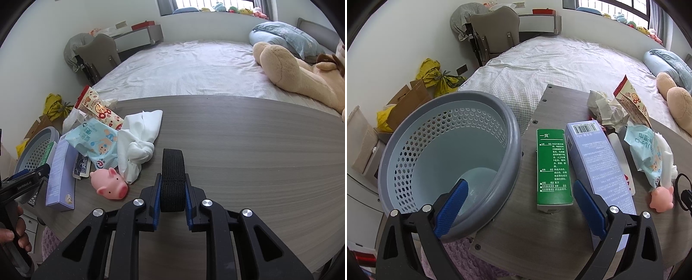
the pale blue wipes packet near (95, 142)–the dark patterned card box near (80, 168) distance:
0.051 m
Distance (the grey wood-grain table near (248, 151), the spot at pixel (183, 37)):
1.673 m
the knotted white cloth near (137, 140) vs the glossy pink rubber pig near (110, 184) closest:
the glossy pink rubber pig
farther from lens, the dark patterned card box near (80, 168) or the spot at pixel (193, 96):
the spot at pixel (193, 96)
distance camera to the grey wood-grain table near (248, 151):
0.145 m
